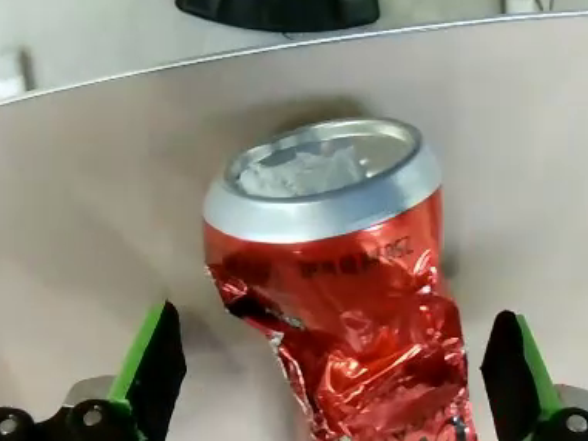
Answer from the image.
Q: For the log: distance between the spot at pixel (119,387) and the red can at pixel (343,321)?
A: Taking depth into account, the spot at pixel (119,387) and the red can at pixel (343,321) are 49 millimetres apart.
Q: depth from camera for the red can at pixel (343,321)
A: The distance between the lens and the red can at pixel (343,321) is 111 millimetres.
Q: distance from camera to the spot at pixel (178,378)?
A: Looking through the camera, the spot at pixel (178,378) is about 139 millimetres away.
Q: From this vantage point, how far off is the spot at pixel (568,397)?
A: The image puts the spot at pixel (568,397) at a depth of 108 millimetres.
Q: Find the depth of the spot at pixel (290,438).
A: In camera coordinates, the spot at pixel (290,438) has a depth of 170 millimetres.
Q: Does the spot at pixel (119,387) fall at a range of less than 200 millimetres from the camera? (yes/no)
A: yes
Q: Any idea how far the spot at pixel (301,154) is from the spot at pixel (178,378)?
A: The distance of the spot at pixel (301,154) from the spot at pixel (178,378) is about 66 millimetres.
